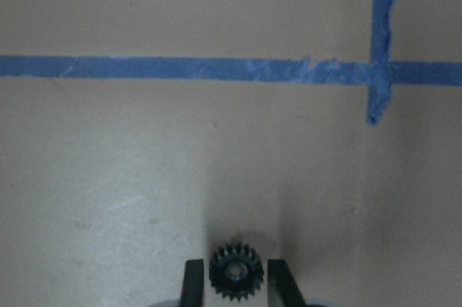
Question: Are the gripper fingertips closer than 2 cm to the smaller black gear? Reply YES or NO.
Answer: YES.

